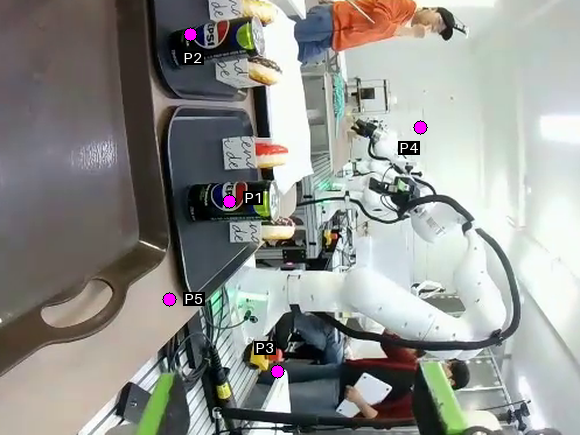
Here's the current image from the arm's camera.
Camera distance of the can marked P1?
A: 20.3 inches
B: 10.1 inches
A
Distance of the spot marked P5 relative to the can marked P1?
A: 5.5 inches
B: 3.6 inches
A
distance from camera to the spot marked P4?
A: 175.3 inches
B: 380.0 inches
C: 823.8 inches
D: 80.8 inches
A
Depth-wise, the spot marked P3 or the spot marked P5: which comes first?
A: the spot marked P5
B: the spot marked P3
A
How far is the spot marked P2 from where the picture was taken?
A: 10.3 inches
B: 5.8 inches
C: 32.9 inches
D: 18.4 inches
D
